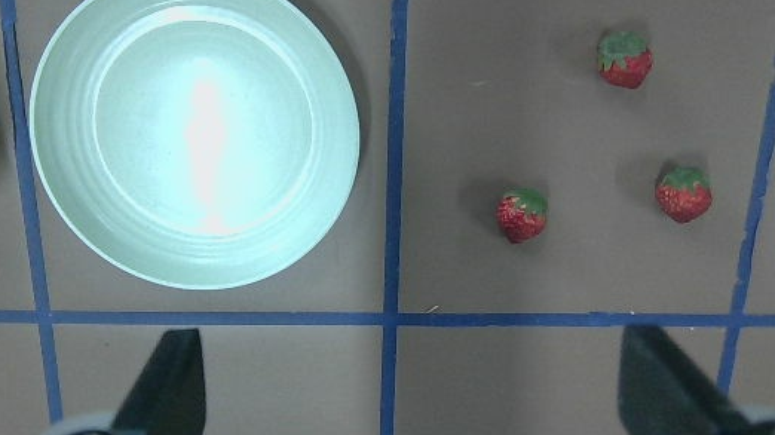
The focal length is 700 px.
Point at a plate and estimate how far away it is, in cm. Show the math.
Position in the image: (195, 118)
Edge pixels: (30, 128), (358, 128)
Size in the image = 358 - 30 = 328 px
Real size: about 19.6 cm
Distance = focal length * real size / size in the image = 700 * 19.6 / 328 = 41.8 cm
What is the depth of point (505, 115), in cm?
43.9
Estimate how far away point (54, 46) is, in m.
0.402
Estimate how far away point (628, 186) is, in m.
0.454
